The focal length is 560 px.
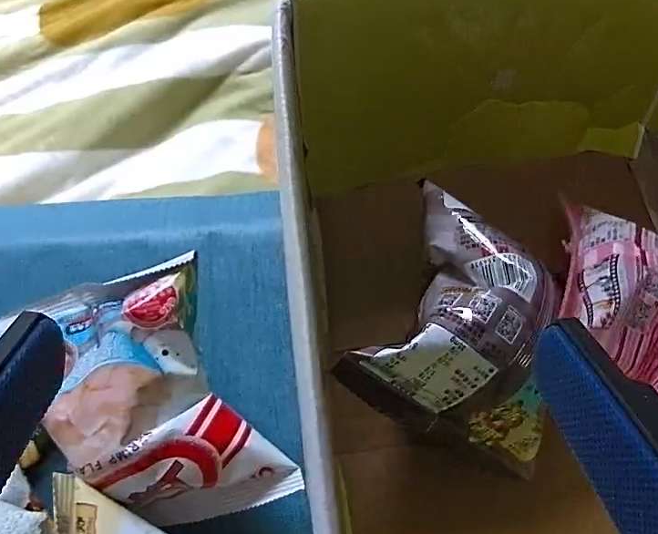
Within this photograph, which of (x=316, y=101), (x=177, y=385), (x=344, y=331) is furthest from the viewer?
(x=344, y=331)

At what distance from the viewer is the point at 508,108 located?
0.976 feet

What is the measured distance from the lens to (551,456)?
0.265 m

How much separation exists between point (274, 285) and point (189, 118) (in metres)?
0.307

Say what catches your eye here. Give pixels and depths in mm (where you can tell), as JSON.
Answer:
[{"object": "dark snack pack", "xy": [467, 322], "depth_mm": 205}, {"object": "blue cloth", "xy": [231, 241], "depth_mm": 313}, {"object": "open green-lined cardboard box", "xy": [303, 169]}, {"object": "shrimp-chip bag", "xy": [148, 358], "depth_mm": 217}, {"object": "pink striped pack", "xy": [640, 303], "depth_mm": 224}]

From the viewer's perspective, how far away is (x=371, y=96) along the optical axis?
0.872 feet

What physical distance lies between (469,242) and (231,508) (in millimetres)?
154

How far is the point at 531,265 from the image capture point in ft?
0.729

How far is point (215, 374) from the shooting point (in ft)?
0.931

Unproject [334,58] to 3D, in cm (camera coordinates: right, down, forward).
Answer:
(0.3, -9.3, 24.1)

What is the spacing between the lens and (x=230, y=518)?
25.6 centimetres

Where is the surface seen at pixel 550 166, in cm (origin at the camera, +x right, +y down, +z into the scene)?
(13.9, -5.8, 32.7)

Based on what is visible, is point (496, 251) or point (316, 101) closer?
point (496, 251)

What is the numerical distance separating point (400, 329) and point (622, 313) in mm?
112

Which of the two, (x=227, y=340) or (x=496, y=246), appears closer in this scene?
(x=496, y=246)

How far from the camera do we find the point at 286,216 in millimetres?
176

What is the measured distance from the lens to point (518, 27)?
0.822 ft

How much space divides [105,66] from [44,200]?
0.169m
